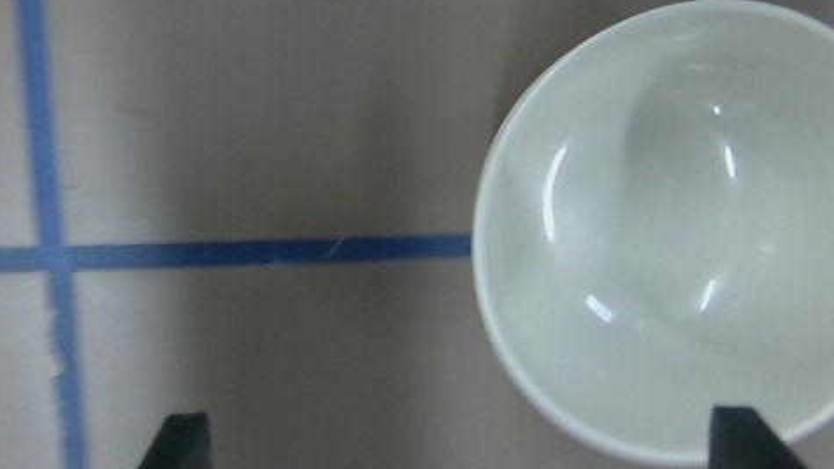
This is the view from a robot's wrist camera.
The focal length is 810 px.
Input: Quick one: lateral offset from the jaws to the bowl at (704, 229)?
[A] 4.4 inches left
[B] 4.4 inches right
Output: [B] 4.4 inches right
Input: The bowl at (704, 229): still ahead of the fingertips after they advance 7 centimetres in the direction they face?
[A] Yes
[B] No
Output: [A] Yes
